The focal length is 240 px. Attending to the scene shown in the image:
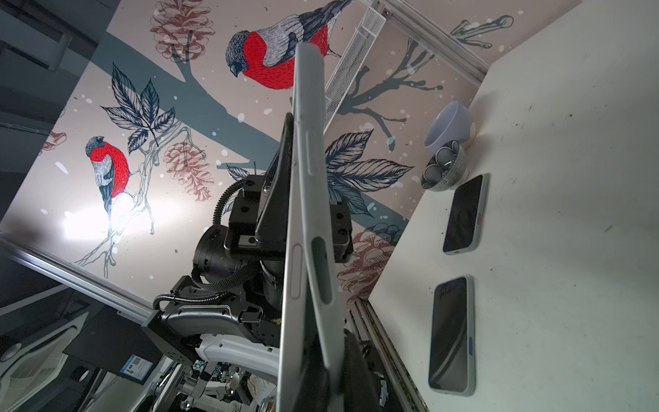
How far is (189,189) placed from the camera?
68.7 cm

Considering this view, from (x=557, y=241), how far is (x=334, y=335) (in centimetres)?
33.7

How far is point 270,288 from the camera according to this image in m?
0.247

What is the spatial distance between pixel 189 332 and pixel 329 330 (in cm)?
38.5

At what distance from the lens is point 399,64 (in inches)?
28.06

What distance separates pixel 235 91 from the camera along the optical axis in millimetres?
684

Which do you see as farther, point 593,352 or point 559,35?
point 559,35

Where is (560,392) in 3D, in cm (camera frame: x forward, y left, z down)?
(21.6, -21.1, 15.9)

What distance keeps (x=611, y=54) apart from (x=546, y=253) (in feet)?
0.965

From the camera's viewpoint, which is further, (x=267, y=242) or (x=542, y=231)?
(x=542, y=231)

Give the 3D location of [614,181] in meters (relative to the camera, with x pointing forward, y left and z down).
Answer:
(0.256, -0.309, -0.025)

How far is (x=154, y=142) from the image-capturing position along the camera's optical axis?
67.3 centimetres

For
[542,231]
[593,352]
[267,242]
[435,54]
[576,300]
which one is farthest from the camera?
[435,54]

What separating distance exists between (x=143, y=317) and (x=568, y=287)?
0.873m

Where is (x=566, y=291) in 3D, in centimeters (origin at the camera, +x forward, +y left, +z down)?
(24.9, -24.9, 8.4)

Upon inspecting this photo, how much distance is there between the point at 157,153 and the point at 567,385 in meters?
0.872

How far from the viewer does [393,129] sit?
0.724 metres

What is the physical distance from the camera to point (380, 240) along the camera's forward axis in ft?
2.432

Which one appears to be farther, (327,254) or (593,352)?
(593,352)

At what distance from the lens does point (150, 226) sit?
68.3 cm

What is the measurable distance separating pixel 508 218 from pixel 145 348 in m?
1.015

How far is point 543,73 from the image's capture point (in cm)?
44.5

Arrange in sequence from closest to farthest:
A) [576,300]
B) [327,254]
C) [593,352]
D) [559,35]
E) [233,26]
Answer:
[327,254]
[593,352]
[576,300]
[559,35]
[233,26]
